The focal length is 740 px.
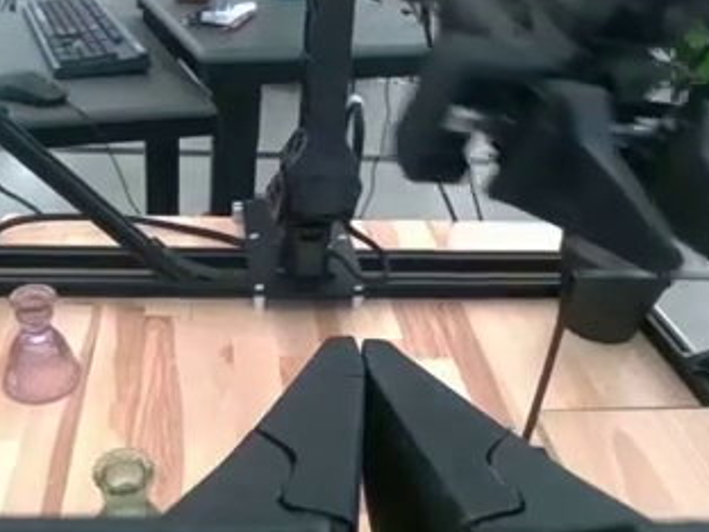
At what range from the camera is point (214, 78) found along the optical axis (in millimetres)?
1130

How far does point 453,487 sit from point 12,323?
746 millimetres

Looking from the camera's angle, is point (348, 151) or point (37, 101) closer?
point (348, 151)

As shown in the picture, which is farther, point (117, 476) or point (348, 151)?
point (348, 151)

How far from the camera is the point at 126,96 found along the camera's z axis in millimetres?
1123

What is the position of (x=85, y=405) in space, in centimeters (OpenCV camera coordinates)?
(-24.0, 12.4, 63.8)

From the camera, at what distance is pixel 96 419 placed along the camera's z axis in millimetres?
626

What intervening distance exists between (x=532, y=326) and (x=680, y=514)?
30.1cm

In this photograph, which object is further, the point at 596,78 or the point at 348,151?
the point at 348,151

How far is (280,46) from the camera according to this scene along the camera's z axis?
119.0 cm

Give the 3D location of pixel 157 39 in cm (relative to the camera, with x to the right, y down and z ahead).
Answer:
(-37.2, -42.6, 134.6)

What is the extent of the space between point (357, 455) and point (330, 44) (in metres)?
0.633

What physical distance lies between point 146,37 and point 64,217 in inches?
23.64

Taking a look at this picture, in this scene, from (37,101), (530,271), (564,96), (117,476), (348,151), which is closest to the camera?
(564,96)

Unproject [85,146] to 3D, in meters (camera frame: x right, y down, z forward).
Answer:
(-0.411, -0.182, 1.083)

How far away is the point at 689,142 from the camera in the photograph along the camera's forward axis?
0.912 ft

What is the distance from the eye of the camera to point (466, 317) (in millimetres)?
834

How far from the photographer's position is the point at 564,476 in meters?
0.067

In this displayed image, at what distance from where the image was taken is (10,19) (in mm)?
1416

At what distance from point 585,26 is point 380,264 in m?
0.602

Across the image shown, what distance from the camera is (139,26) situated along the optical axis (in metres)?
1.395

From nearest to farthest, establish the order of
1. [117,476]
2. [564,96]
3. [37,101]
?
[564,96] → [117,476] → [37,101]

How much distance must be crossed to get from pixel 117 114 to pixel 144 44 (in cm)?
31.5
